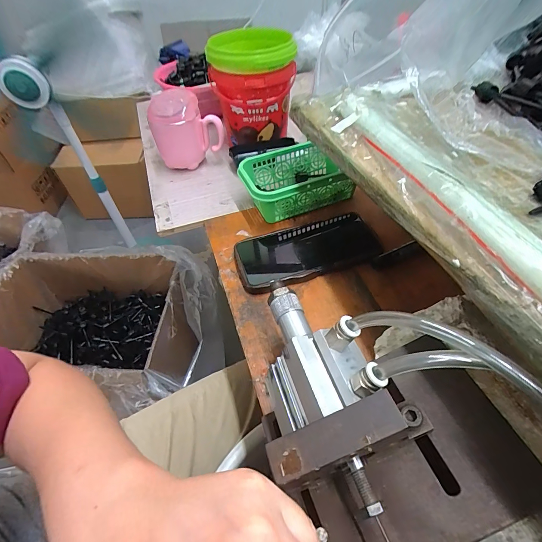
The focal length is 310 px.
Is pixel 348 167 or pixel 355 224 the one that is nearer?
pixel 348 167

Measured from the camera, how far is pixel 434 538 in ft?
0.563

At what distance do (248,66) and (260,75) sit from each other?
20 millimetres

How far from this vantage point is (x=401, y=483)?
18.9cm

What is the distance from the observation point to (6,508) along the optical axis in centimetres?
28.9

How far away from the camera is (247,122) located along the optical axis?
49.4 centimetres

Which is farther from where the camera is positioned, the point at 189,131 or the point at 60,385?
the point at 189,131

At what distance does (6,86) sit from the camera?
0.771 meters

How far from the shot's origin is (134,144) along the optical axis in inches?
50.61

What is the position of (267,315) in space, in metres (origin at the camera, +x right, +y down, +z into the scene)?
(-0.004, 0.046, 0.323)

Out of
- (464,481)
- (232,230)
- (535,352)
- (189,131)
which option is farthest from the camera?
(189,131)

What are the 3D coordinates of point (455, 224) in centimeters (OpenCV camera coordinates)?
(10.9, -2.7, 18.2)

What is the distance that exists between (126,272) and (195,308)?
1.041 feet

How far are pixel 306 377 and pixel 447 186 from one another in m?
0.148

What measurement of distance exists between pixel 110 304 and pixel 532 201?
86.4cm

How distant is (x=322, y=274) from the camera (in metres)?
0.346

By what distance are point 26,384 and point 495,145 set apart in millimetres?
408

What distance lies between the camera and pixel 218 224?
0.421 meters

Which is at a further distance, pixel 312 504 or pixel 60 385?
pixel 60 385

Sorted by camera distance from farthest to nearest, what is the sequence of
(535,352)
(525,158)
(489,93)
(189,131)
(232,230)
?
(189,131), (232,230), (489,93), (525,158), (535,352)

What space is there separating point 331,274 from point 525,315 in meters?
0.207

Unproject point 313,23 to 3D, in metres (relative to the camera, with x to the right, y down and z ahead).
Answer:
(0.106, -0.620, 0.772)

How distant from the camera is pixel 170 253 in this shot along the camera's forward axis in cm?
74.5
